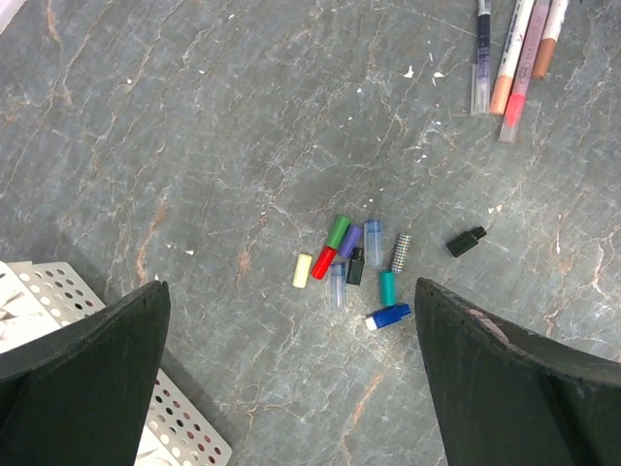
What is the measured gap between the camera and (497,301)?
374 mm

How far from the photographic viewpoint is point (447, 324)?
0.115 meters

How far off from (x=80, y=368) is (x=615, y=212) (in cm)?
40.9

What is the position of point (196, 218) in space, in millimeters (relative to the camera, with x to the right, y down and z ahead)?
(-114, -14, 415)

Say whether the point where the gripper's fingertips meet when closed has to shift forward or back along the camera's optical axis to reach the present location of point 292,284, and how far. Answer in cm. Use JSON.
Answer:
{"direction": "forward", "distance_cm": 25.3}

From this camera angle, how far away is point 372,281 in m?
0.390

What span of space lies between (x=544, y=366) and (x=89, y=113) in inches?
18.53

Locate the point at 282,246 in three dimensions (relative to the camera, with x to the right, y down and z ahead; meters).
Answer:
(-0.027, 0.013, 0.402)

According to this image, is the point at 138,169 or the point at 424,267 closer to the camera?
the point at 424,267

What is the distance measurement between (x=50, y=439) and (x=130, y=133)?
15.72 inches

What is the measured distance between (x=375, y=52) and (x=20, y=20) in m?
0.380

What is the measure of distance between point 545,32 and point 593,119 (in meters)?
0.083

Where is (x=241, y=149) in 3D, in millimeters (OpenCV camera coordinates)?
(-68, -80, 405)

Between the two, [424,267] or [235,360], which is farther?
[235,360]

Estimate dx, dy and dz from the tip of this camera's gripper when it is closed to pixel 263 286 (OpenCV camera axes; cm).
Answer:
(-3.9, 3.3, 25.8)

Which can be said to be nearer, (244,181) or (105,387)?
(105,387)

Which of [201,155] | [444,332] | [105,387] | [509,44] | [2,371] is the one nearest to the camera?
[2,371]

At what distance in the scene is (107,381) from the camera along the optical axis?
0.096 m

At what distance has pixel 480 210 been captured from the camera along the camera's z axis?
1.223ft

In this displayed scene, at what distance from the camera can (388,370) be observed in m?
0.391

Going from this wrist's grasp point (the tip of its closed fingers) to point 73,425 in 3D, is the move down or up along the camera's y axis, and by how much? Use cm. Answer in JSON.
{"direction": "down", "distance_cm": 2.0}

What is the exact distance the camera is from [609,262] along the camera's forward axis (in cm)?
35.9

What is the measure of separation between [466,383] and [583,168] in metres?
0.332

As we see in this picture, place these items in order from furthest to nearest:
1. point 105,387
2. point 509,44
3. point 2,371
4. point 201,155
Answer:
point 201,155 > point 509,44 > point 105,387 > point 2,371

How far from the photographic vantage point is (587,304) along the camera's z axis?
1.190 ft

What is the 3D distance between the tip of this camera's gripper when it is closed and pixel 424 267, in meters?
0.258

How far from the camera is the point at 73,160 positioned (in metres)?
0.434
